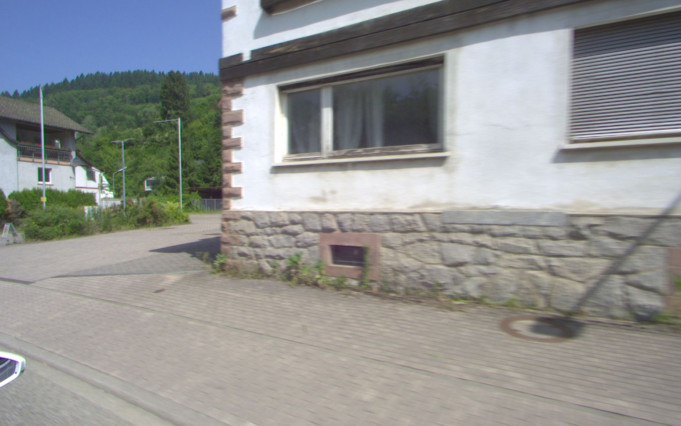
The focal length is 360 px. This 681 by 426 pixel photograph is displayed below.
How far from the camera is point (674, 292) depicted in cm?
385

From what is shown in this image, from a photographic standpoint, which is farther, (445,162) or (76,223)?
(76,223)

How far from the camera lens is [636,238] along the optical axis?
158 inches

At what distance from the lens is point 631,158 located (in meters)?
4.09

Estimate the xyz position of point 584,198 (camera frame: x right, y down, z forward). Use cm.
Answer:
(292, -17, 428)

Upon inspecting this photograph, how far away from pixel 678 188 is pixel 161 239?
1425 centimetres

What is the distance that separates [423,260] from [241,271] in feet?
11.4

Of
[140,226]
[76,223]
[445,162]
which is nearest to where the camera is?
[445,162]

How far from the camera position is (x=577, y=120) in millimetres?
4371

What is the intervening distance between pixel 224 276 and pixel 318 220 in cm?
223

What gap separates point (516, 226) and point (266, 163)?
424cm

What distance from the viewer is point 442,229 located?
505 cm

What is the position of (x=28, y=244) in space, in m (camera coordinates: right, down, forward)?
(-12.88, 1.26, 14.98)

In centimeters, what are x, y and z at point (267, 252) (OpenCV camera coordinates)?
(-133, 68, 652)

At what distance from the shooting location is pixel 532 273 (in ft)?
14.7

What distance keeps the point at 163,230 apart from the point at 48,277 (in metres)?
10.7

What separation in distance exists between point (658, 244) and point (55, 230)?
21259 millimetres

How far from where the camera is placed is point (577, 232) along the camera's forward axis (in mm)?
4262

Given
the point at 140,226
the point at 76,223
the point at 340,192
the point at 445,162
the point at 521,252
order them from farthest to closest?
the point at 140,226 > the point at 76,223 > the point at 340,192 > the point at 445,162 > the point at 521,252

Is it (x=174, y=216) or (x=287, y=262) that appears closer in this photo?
(x=287, y=262)

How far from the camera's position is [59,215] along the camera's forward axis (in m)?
17.0

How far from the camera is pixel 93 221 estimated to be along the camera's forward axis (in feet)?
62.1

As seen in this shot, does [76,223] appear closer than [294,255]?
No
